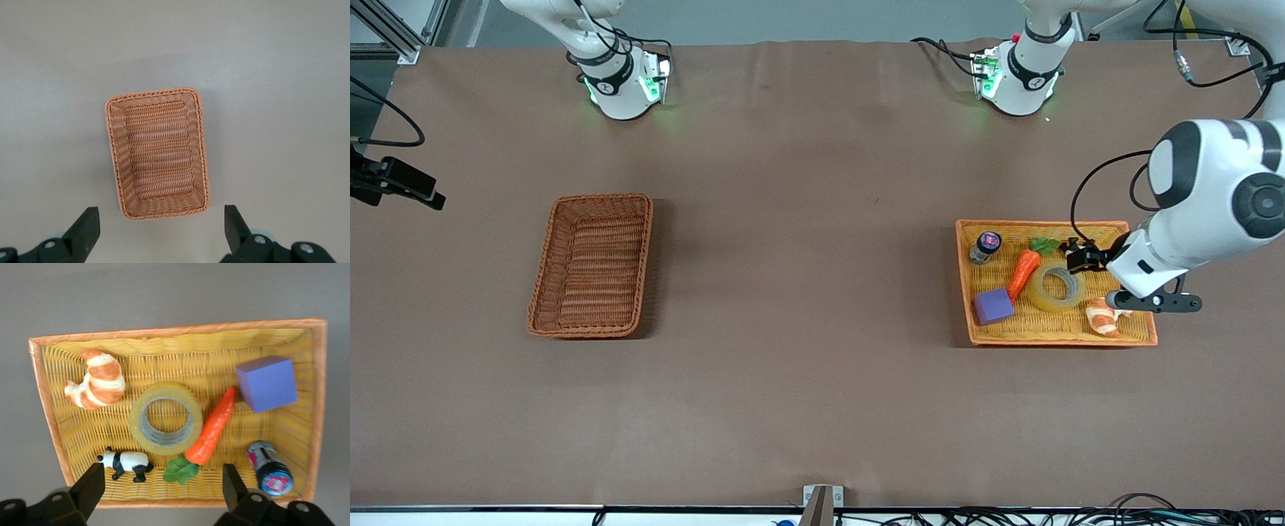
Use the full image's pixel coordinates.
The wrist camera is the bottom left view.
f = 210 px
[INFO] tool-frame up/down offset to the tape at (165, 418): up: 5 millimeters
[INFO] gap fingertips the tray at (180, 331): 188 millimeters
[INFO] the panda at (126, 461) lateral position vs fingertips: left: 77 millimeters
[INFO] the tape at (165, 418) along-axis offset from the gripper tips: 212 millimeters
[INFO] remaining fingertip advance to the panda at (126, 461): 193 millimeters
